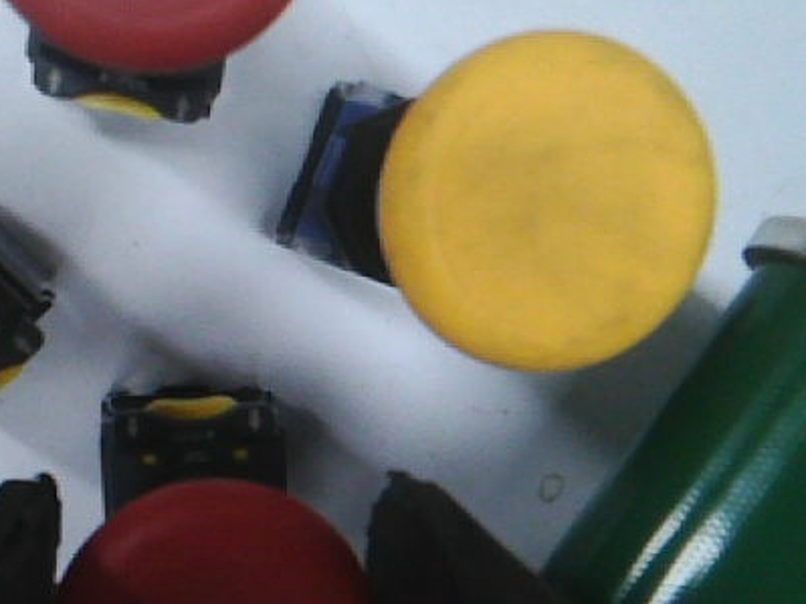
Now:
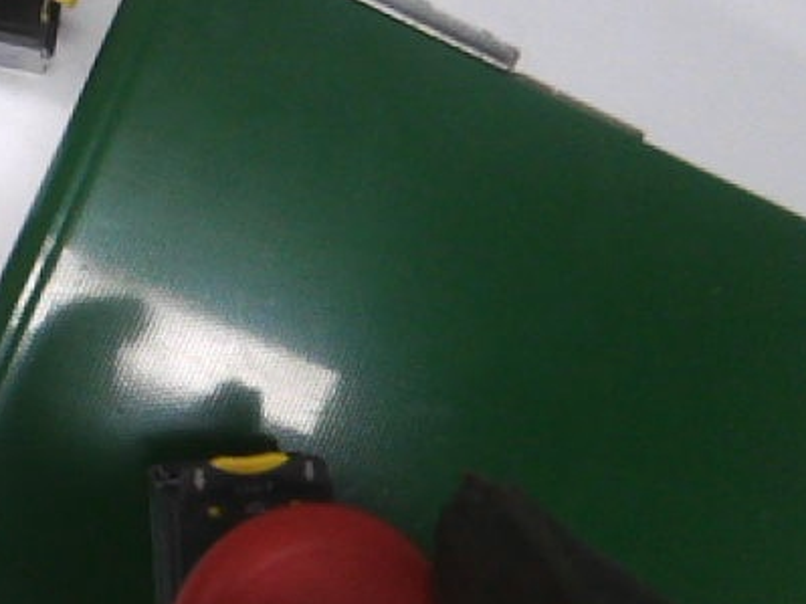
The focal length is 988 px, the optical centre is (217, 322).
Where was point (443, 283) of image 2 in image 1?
out of view
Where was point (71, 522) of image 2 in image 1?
out of view
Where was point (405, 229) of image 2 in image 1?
out of view
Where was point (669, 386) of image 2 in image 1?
out of view
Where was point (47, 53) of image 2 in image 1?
hidden
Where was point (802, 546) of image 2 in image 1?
out of view
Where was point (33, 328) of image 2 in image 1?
out of view
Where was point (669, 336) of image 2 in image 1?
out of view
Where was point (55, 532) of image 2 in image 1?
out of view
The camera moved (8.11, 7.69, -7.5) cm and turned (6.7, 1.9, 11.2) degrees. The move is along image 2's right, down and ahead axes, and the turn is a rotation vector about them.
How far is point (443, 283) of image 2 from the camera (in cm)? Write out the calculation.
Same point in image 1: out of view, so can't triangulate
Depth ≈ 20.6 cm
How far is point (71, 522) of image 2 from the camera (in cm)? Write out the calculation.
Same point in image 1: out of view, so can't triangulate
Depth ≈ 19.4 cm
